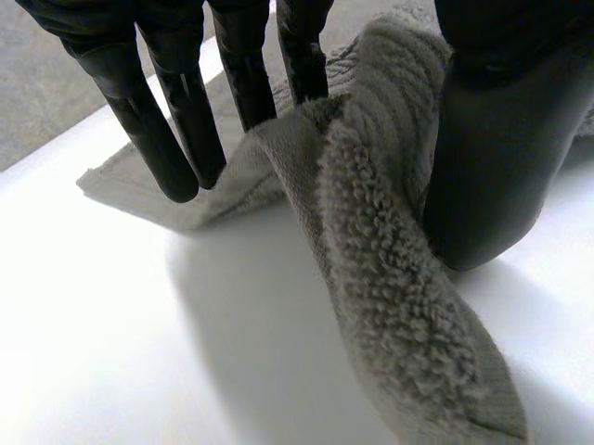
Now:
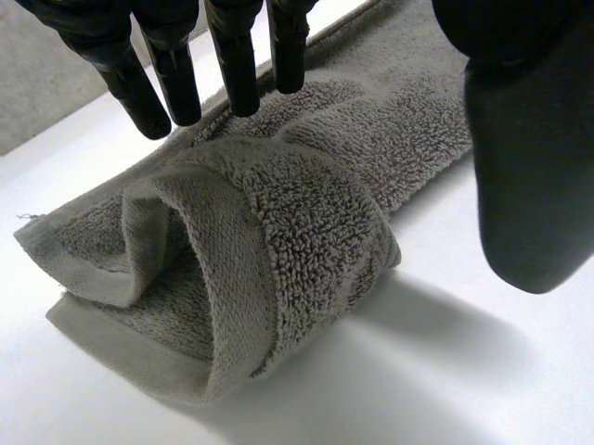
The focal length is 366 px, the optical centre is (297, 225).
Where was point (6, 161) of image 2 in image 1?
[86, 124]
